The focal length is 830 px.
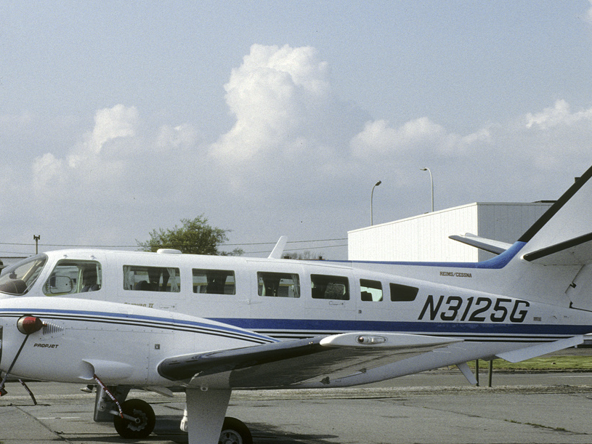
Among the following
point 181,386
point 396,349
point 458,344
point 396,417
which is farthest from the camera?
point 396,417

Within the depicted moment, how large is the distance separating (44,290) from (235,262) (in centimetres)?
307

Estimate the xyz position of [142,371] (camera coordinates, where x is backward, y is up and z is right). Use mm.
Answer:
(-11211, -2050, -2098)

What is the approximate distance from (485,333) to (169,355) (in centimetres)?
598

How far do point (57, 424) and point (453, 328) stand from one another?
743 centimetres

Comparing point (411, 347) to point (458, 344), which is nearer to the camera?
point (411, 347)

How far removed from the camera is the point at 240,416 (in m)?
17.6

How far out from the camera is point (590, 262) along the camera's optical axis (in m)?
15.2

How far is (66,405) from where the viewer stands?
18.8m

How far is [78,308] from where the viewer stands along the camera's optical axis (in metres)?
11.1

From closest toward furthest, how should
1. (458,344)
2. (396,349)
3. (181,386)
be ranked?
(396,349) < (181,386) < (458,344)

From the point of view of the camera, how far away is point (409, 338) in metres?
9.59

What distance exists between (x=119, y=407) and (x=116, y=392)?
1.81 metres

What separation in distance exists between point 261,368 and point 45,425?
6325mm

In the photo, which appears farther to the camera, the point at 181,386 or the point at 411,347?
the point at 181,386

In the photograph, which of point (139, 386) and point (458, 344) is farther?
point (458, 344)

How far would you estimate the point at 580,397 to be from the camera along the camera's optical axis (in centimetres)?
2214

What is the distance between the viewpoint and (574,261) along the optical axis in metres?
15.2

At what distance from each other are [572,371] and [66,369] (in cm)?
2548

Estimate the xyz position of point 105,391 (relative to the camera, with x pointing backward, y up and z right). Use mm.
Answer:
(-10952, -2274, -2556)

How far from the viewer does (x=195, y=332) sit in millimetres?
11567

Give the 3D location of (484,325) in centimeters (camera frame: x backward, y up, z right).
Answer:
(-1460, -179, 324)

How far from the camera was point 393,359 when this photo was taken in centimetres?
1115
